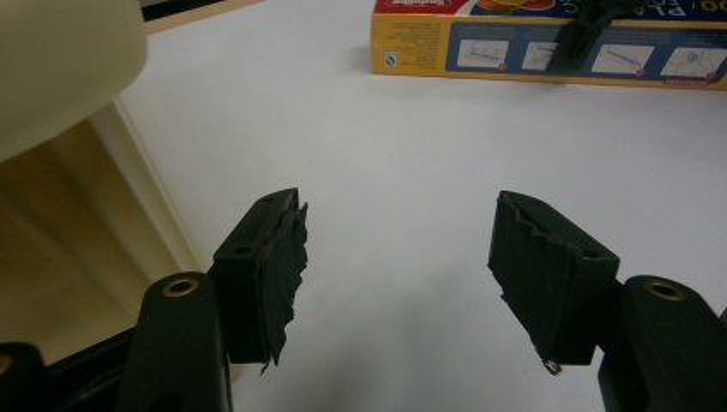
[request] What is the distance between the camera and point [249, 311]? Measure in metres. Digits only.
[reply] 0.075
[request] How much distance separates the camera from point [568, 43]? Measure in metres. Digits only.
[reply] 0.284
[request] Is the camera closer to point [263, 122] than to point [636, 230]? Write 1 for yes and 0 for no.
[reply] 0
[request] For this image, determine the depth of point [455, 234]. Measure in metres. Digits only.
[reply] 0.212
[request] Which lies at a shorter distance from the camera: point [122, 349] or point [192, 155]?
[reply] point [122, 349]
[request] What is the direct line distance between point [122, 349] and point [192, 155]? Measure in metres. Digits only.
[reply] 0.223
